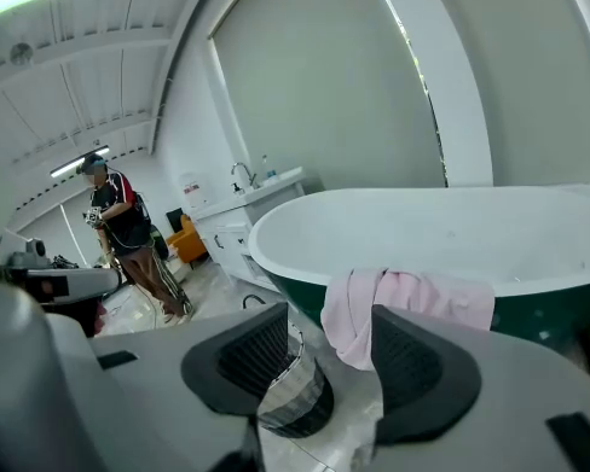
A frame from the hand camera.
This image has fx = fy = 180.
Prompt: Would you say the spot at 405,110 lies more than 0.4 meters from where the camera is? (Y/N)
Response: Y

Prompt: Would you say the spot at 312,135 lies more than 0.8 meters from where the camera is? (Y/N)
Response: Y

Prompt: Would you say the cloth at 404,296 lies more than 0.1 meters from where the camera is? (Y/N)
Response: Y

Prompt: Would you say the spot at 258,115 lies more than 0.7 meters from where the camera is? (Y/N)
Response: Y

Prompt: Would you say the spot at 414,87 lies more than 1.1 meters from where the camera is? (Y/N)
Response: N

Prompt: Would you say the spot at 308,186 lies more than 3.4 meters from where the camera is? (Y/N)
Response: N

